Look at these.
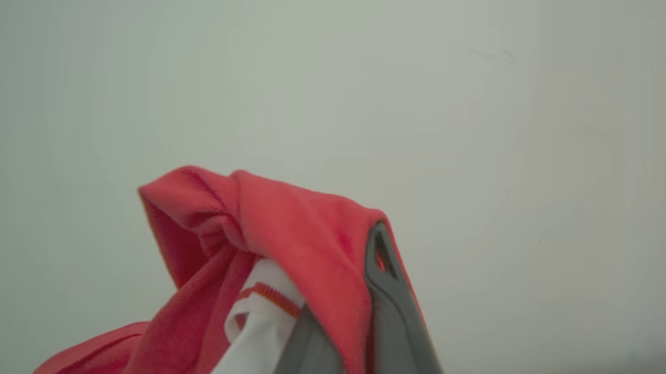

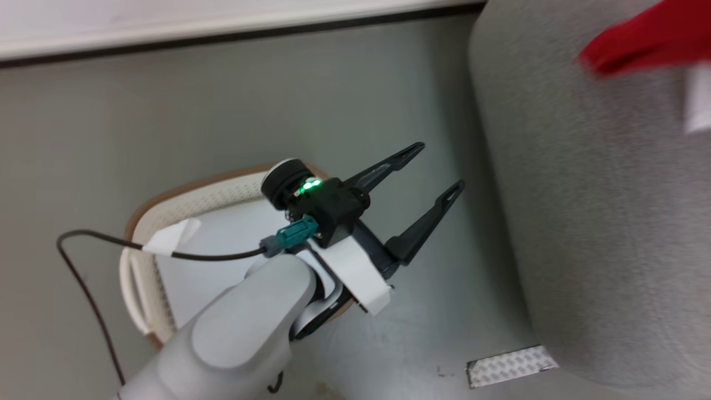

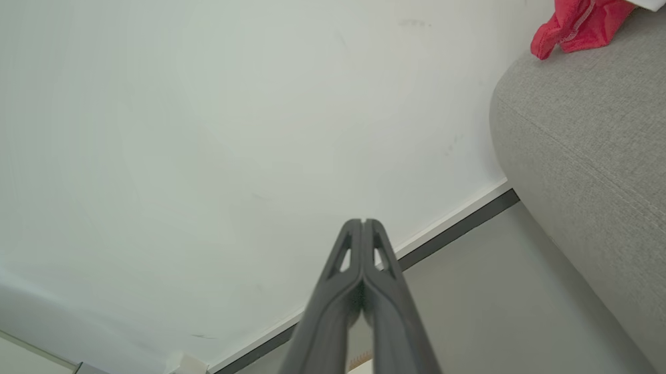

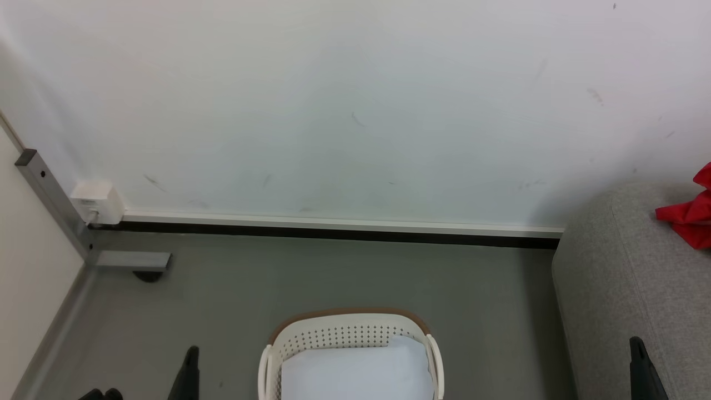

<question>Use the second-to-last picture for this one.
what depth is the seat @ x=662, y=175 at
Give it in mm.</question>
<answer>185 mm.</answer>
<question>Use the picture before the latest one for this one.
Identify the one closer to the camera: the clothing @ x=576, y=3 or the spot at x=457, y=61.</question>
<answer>The clothing @ x=576, y=3.</answer>
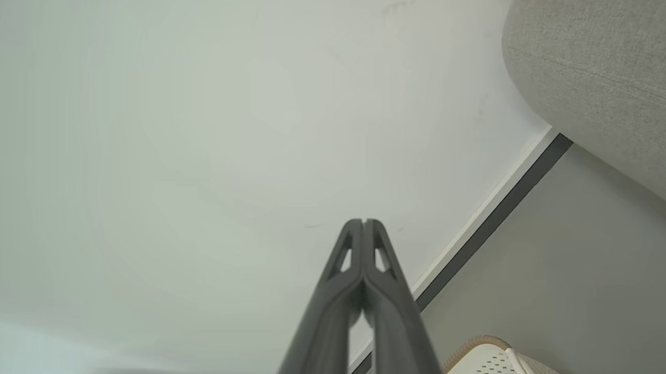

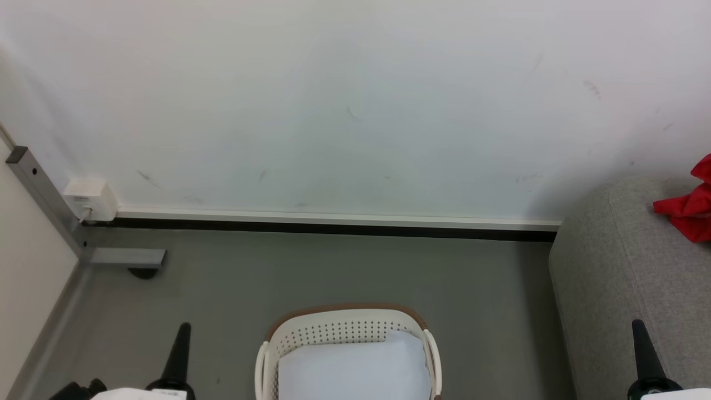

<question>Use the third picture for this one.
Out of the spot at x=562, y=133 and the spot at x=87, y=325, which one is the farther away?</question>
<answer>The spot at x=87, y=325.</answer>
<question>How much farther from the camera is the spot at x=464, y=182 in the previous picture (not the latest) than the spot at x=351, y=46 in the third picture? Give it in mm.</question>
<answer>107 mm.</answer>
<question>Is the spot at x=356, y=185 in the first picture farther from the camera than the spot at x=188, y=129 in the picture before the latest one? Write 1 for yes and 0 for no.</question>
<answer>0</answer>
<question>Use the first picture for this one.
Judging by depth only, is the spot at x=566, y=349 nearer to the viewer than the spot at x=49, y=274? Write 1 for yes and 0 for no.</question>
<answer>0</answer>
